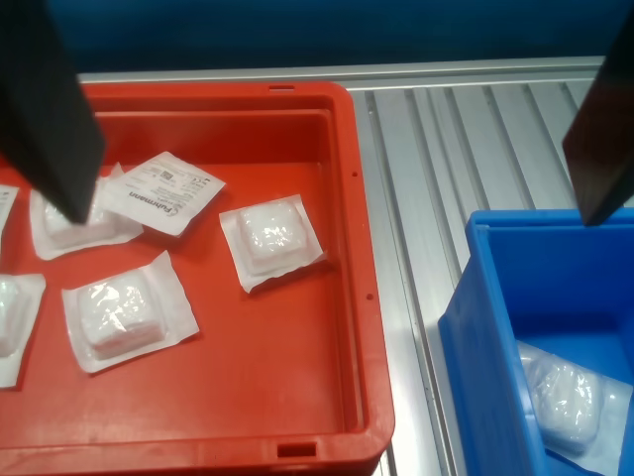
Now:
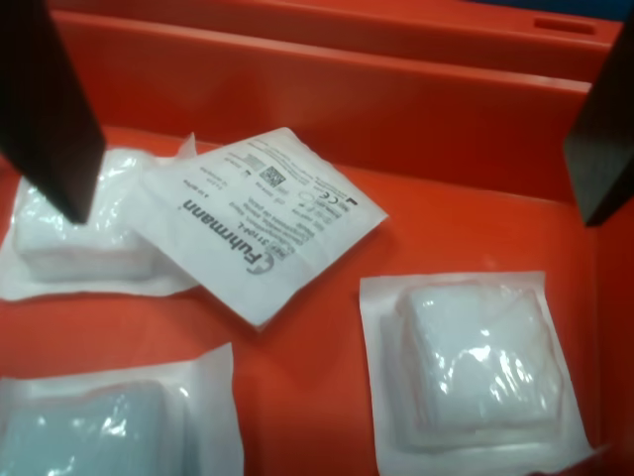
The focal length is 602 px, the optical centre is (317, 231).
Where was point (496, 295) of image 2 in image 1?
[276, 205]
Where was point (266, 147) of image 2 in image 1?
[159, 162]
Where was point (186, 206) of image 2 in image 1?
[131, 195]
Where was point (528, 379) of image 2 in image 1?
[291, 234]
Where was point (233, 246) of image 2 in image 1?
[157, 207]
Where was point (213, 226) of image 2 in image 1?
[146, 201]
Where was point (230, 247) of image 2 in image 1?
[156, 207]
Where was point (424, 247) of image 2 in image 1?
[246, 195]
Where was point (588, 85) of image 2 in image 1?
[297, 110]
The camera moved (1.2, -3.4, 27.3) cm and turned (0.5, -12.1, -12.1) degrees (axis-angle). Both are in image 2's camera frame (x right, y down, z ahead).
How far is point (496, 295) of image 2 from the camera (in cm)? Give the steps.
Same point in image 1: (276, 205)
Lens distortion: small
With the camera's turn undone = (276, 205) rotated by (-0.5, 12.1, 12.1) degrees = (409, 215)
Parallax in x = 409 - 496 = -87 px
Pixels from centre = 409 - 317 = 92 px
Depth = (focal length * move right - pixels from centre * move ahead) / parallax = (602 * 1.2 - 92 * 27.3) / (-87) = (722.4 - 2511.6) / (-87) = -1789.2 / (-87) = 20.6 cm
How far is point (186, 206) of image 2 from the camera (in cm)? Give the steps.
Same point in image 1: (131, 195)
Lens distortion: small
With the camera's turn undone = (131, 195) rotated by (-0.5, 12.1, 12.1) degrees = (273, 178)
Parallax in x = 273 - 186 = 87 px
Pixels from centre = 273 - 317 = -44 px
Depth = (focal length * move right - pixels from centre * move ahead) / parallax = (602 * 1.2 - (-44) * 27.3) / 87 = (722.4 - (-1201.2)) / 87 = 1923.6 / 87 = 22.1 cm
